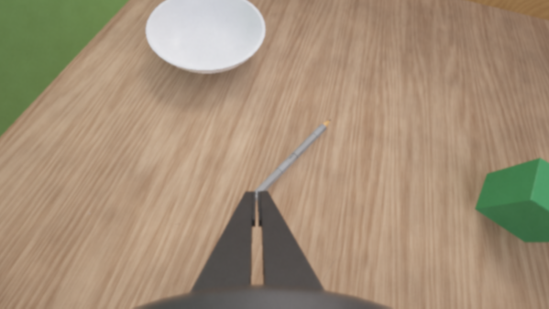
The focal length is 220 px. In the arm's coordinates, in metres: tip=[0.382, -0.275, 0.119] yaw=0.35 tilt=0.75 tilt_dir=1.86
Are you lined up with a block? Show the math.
Block: at (520, 200)
Going straight down, the gripper lands at: (251, 215)
Error right in the image: about 0.227 m
Error up in the image: about 0.007 m
Image right, in the arm's axes = (cos(yaw), sin(yaw)) = (cos(0.35), sin(0.35)) = (0.939, 0.343)
Image up, in the arm's axes = (-sin(yaw), cos(yaw)) = (-0.343, 0.939)
Move = error right * image right + error up * image up = 0.227 * (0.939, 0.343) + 0.007 * (-0.343, 0.939) = (0.211, 0.084) m
New position = tip + move = (0.382, -0.275) + (0.211, 0.084) = (0.593, -0.191) m
Length of the move = sqrt(0.211^2 + 0.084^2) = 0.227 m
Lined up (within 0.02 m)? 0.227 >= 0.02, so no
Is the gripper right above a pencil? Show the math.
Pencil: at (291, 158)
Going straight down, the gripper lands at: (251, 215)
Error right in the image: about 0.041 m
Error up in the image: about 0.055 m
Image right, in the arm's axes = (cos(yaw), sin(yaw)) = (cos(0.35), sin(0.35)) = (0.939, 0.343)
Image up, in the arm's axes = (-sin(yaw), cos(yaw)) = (-0.343, 0.939)
Move = error right * image right + error up * image up = 0.041 * (0.939, 0.343) + 0.055 * (-0.343, 0.939) = (0.020, 0.066) m
New position = tip + move = (0.382, -0.275) + (0.020, 0.066) = (0.402, -0.209) m
Length of the move = sqrt(0.020^2 + 0.066^2) = 0.069 m
Lined up (within 0.02 m)? 0.069 >= 0.02, so no
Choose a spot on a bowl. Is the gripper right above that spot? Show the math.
Bowl: at (205, 30)
Going straight down, the gripper lands at: (251, 215)
Error right in the image: about -0.063 m
Error up in the image: about 0.243 m
Image right, in the arm's axes = (cos(yaw), sin(yaw)) = (cos(0.35), sin(0.35)) = (0.939, 0.343)
Image up, in the arm's axes = (-sin(yaw), cos(yaw)) = (-0.343, 0.939)
Move = error right * image right + error up * image up = -0.063 * (0.939, 0.343) + 0.243 * (-0.343, 0.939) = (-0.143, 0.207) m
New position = tip + move = (0.382, -0.275) + (-0.143, 0.207) = (0.239, -0.068) m
Length of the move = sqrt((-0.143)^2 + 0.207^2) = 0.252 m
Lined up (within 0.02 m)? 0.252 >= 0.02, so no
